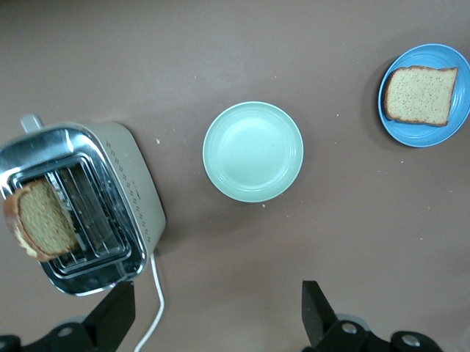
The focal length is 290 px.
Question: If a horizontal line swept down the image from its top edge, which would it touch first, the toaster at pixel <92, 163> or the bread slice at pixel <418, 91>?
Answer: the bread slice

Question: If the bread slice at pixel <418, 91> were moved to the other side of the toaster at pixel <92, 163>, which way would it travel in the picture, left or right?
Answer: left

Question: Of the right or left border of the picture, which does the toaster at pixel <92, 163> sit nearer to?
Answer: left

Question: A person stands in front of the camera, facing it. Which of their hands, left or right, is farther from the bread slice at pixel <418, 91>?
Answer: right

